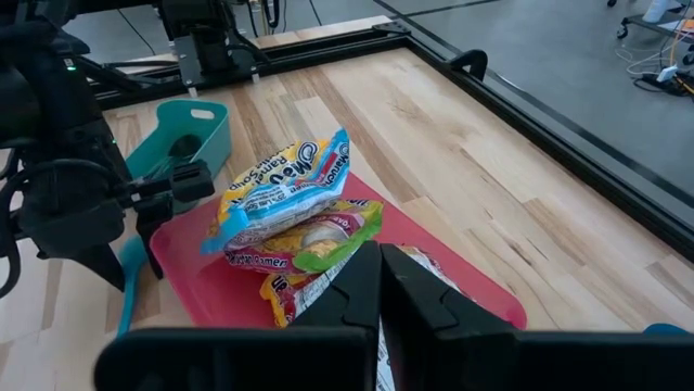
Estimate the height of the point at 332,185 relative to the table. 4.0 inches.
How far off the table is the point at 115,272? 1.2 inches.
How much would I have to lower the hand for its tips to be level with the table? 8.4 inches.
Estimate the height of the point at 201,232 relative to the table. 1.6 inches.
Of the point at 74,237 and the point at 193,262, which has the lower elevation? The point at 193,262.
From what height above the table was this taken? 12.0 inches.
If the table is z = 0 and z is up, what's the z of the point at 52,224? 4.9 inches.
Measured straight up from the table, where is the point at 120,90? 0.7 inches.
